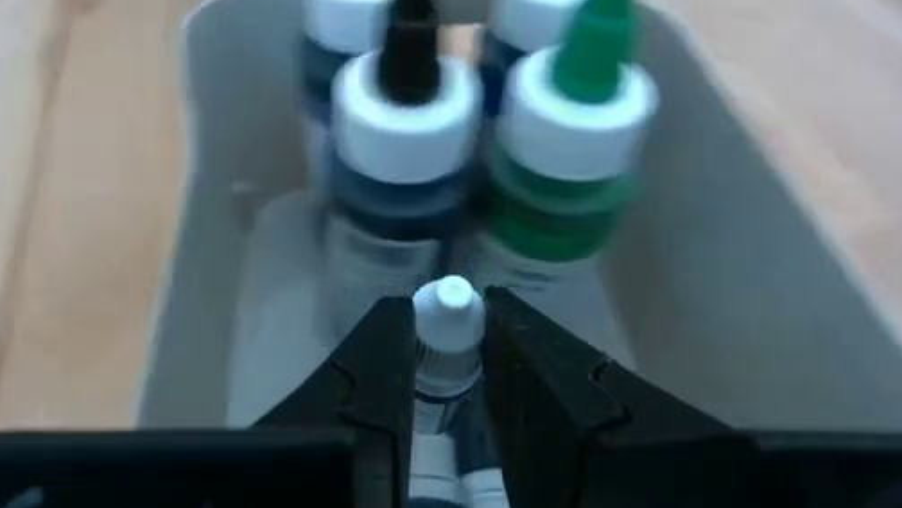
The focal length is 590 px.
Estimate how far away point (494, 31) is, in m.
0.152
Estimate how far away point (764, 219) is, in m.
0.129
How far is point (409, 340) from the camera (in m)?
0.084
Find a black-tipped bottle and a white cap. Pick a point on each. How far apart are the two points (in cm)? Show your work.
Black-tipped bottle: pixel (406, 92), depth ≈ 10.7 cm
White cap: pixel (572, 139), depth ≈ 10.9 cm
Gap across the image ≈ 3.2 cm
Depth gap = 10.9 - 10.7 = 0.2 cm
Distance = √(gap across the image² + depth gap²) = √(3.2² + 0.2²) = 3.2 cm
